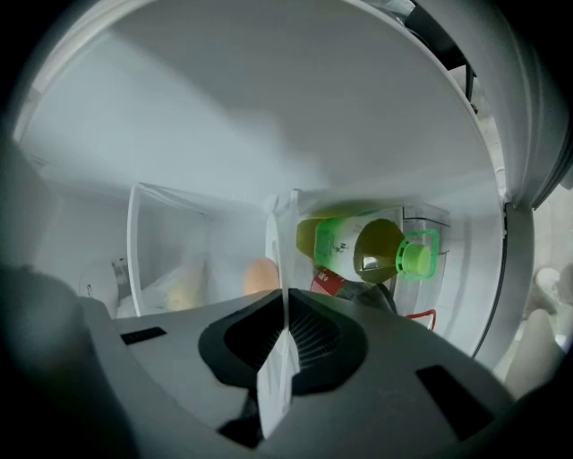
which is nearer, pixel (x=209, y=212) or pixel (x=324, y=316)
Pixel (x=324, y=316).

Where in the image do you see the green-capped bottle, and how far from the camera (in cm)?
(x=376, y=246), 14 centimetres

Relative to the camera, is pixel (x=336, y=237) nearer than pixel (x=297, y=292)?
Nope.

